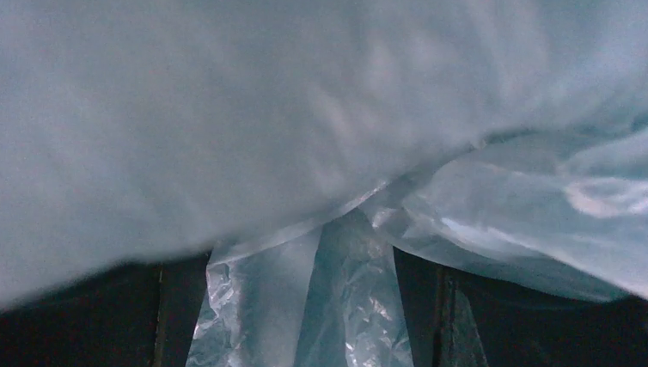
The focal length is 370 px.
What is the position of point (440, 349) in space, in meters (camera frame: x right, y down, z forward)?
(0.030, 0.043, 0.096)

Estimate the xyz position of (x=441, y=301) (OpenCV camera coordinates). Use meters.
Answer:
(0.030, 0.030, 0.095)

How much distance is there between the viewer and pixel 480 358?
7.3 centimetres

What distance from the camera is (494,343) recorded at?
68 millimetres

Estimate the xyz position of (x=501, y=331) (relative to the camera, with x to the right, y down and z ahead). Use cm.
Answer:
(3.1, 2.6, 6.5)

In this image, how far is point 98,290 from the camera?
3.05 inches

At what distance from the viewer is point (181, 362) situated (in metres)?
0.117

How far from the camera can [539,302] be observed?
65 millimetres

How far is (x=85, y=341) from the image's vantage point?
0.221 feet

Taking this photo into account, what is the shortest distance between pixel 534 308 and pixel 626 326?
0.049 ft

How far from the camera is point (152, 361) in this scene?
0.095 m

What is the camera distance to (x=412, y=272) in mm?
121

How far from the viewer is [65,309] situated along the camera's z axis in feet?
0.208
